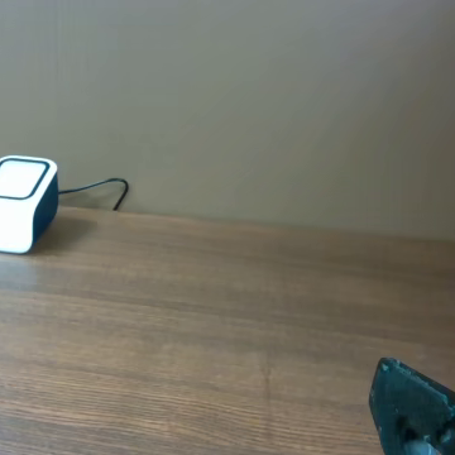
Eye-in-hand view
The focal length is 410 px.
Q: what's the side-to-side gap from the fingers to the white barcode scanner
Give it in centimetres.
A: Left by 20.0cm
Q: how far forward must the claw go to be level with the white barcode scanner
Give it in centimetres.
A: 38.7cm
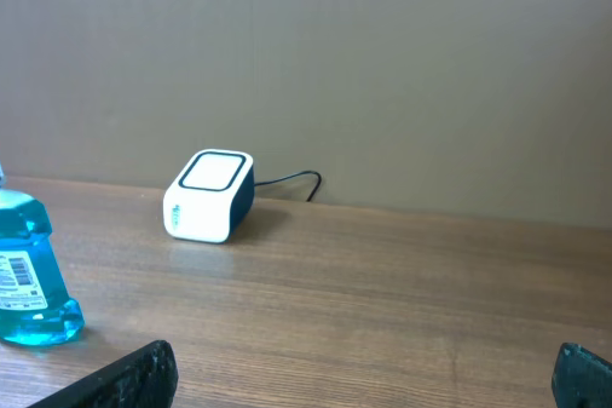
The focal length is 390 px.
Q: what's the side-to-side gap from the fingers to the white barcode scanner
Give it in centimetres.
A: Left by 20.0cm
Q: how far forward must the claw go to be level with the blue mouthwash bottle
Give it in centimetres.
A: 18.4cm
